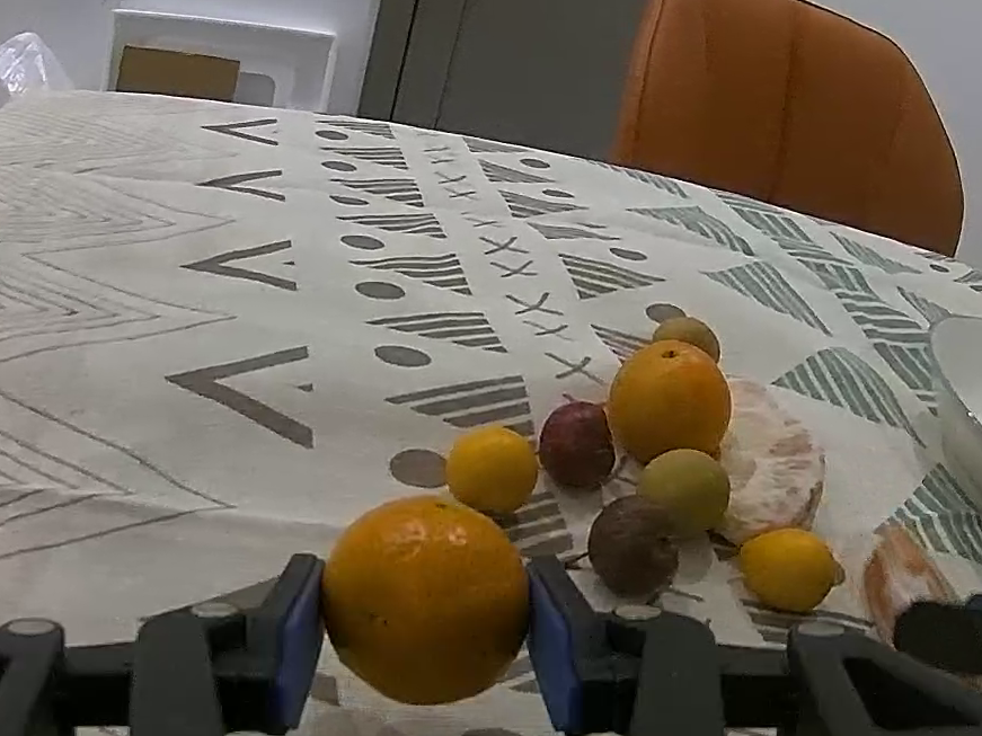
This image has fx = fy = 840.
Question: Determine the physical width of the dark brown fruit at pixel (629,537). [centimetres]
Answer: 2.3 centimetres

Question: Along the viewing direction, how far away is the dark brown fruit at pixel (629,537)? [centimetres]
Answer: 20.9 centimetres

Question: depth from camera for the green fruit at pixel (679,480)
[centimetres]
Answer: 23.4 centimetres

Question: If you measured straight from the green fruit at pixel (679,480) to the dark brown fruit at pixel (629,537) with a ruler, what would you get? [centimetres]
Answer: 3.4 centimetres

